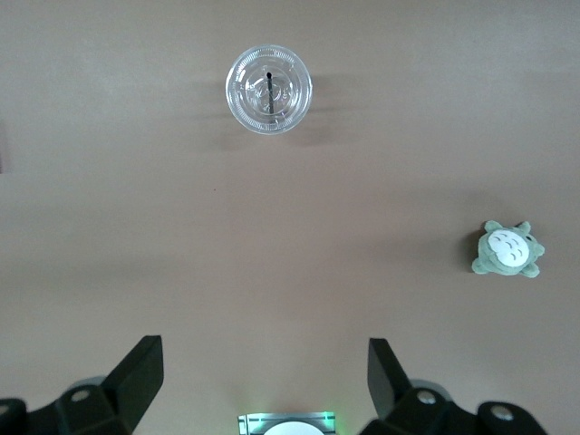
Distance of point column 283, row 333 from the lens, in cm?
64.7
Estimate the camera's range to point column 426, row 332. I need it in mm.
648
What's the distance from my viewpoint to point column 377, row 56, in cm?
52.3
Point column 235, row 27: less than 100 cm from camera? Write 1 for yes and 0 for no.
1
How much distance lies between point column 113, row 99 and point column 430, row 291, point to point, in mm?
617
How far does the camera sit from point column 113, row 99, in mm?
539
